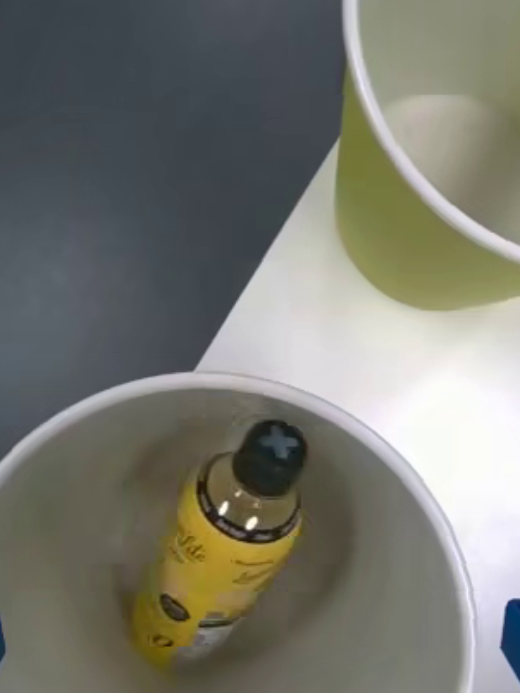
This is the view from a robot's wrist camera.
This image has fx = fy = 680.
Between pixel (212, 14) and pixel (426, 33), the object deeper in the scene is pixel (212, 14).
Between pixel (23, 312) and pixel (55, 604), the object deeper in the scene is pixel (23, 312).
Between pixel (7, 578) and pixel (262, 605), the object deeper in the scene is pixel (262, 605).
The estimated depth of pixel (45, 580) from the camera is 33.3 centimeters.
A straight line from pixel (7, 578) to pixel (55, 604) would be 6.4 centimeters long.
